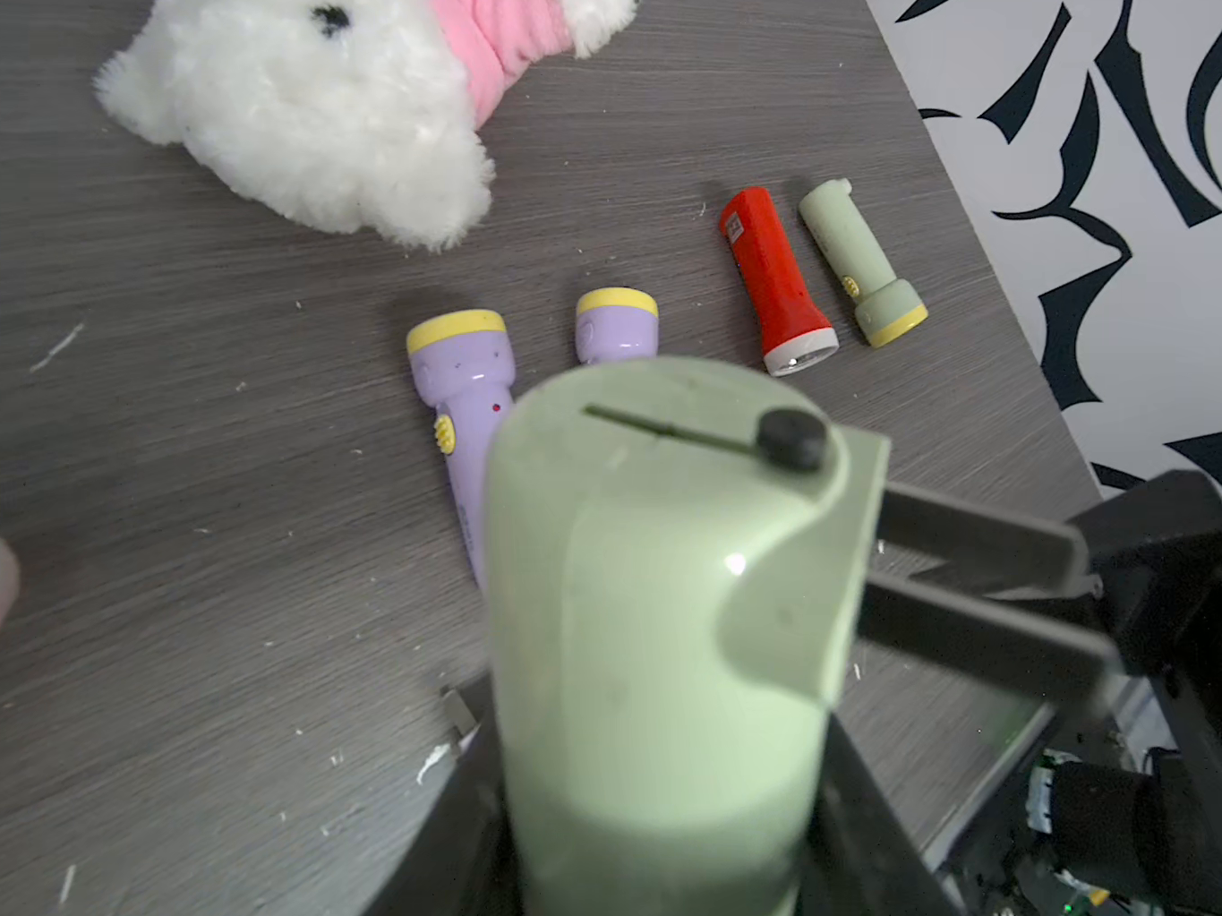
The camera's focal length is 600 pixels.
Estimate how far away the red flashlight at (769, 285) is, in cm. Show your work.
Physical size ≈ 12.0 cm
Opposite edges: (730, 201), (807, 365)
Size in pixels = √((807 - 730)² + (365 - 201)²) = 181 px
Depth = focal length · physical size / size in pixels = 600 · 12.0 / 181 = 39.8 cm
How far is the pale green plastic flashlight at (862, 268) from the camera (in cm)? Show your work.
Physical size ≈ 12.2 cm
Opposite edges: (814, 189), (903, 334)
Size in pixels = √((903 - 814)² + (334 - 189)²) = 170 px
Depth = focal length · physical size / size in pixels = 600 · 12.2 / 170 = 43.1 cm
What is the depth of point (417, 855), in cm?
6.3
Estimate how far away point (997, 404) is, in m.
0.54
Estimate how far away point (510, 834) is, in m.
0.07
